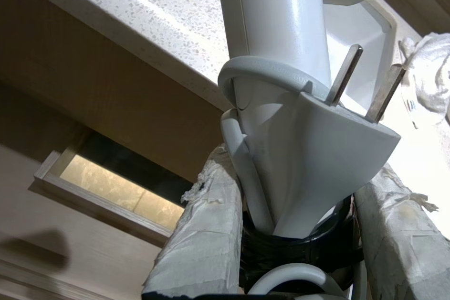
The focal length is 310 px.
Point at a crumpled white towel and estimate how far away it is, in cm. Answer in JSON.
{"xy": [443, 74], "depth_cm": 54.7}
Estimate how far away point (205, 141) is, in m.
0.49
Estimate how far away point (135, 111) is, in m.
0.48
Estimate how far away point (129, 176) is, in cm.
80.3
